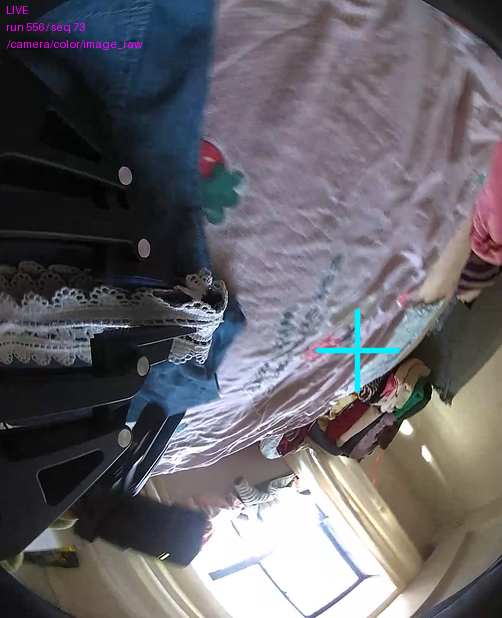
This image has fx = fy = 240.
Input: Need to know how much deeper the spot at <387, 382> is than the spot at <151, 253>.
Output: Around 129.8 centimetres
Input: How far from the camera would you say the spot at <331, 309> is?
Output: Around 26.0 centimetres
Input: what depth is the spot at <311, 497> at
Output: Around 167.5 centimetres
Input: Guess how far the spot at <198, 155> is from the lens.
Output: Around 9.1 centimetres
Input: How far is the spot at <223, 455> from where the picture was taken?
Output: Around 50.1 centimetres
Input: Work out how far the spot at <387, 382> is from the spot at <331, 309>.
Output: Around 151.0 centimetres
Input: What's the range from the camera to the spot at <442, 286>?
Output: Around 70.2 centimetres
